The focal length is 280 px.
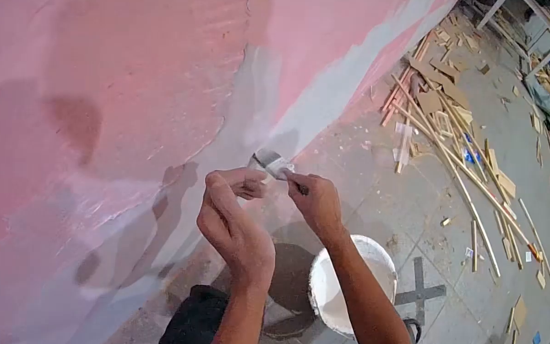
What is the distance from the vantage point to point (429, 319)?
942 millimetres

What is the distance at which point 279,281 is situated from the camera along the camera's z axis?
0.926 m

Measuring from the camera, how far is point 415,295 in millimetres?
978

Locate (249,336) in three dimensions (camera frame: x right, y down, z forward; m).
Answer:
(-0.027, 0.185, 0.278)

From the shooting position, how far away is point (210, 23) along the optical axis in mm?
212

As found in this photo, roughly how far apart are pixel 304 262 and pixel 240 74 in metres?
0.776

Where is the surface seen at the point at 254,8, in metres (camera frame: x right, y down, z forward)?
(-0.015, -0.163, 0.244)

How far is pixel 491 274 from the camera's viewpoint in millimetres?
1045

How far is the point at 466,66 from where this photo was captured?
165.6cm

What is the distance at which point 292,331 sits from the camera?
855 mm

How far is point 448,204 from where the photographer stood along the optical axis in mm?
1174

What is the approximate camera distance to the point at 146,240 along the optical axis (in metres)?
0.445

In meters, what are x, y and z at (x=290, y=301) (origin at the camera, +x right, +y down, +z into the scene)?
(0.062, 0.441, 0.894)
